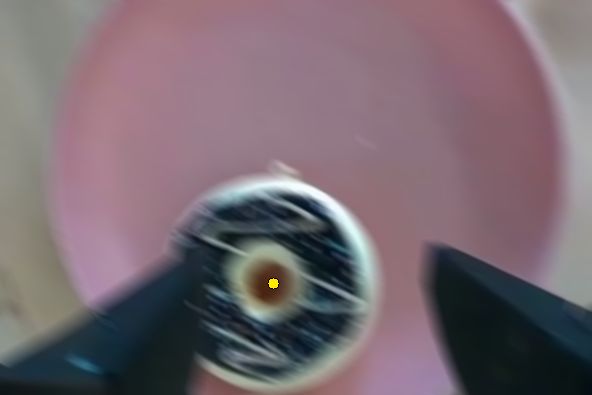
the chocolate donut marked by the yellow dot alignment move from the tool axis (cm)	left by 1.4; down by 4.7
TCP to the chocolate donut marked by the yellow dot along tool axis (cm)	7.4
